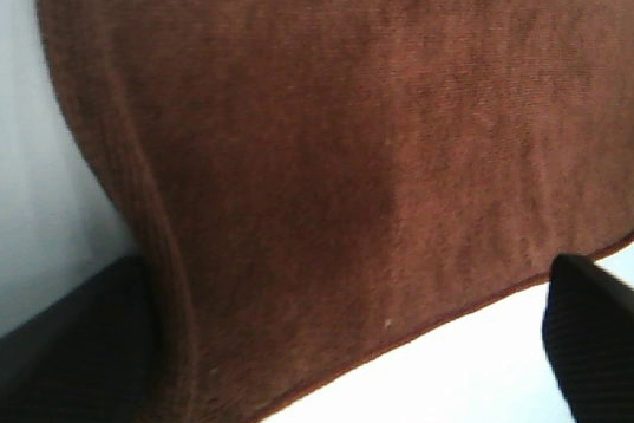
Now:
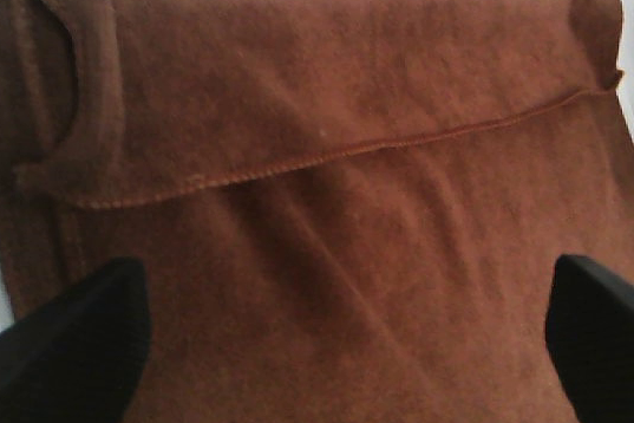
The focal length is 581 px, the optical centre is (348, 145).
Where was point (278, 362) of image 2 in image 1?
out of view
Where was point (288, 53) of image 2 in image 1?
out of view
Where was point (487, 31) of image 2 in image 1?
out of view
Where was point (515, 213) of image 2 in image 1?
out of view
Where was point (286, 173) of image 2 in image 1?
out of view
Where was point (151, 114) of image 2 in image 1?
out of view
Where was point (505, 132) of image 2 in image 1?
out of view
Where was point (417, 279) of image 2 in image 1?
out of view
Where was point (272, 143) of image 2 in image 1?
out of view
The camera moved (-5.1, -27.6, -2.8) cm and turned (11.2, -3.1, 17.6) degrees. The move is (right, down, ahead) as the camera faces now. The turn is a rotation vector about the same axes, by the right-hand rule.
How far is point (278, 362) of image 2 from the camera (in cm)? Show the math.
Same point in image 1: out of view, so can't triangulate
Estimated depth ≈ 18.5 cm
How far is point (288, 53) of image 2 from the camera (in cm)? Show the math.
Same point in image 1: out of view, so can't triangulate
Estimated depth ≈ 21.6 cm
